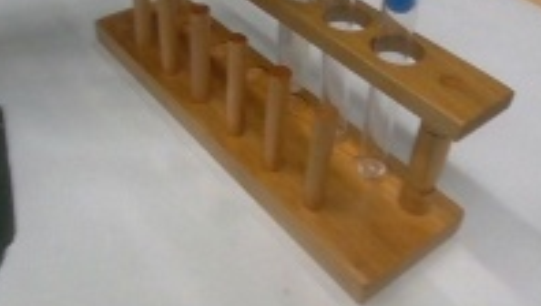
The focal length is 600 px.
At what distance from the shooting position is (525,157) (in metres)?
0.335

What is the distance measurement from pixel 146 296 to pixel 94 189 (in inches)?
2.65

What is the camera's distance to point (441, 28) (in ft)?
1.393

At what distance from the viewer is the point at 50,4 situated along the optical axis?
0.412 m

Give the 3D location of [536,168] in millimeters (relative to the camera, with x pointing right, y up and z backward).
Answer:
(143, -7, -330)

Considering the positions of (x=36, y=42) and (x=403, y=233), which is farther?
(x=36, y=42)

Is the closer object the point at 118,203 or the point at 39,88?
the point at 118,203

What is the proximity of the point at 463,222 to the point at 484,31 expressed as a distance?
7.32 inches

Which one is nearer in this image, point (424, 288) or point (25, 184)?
point (424, 288)

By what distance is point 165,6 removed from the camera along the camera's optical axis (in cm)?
30.4

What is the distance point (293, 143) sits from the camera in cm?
30.5

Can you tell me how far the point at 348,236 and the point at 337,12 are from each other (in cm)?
10.0

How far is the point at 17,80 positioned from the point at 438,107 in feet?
0.820

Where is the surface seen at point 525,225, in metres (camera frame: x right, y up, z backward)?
(0.123, -0.034, -0.300)

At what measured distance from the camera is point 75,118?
0.329 meters

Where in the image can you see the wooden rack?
(301, 107)

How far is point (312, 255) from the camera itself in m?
0.274

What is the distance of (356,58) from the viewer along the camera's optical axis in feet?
0.807
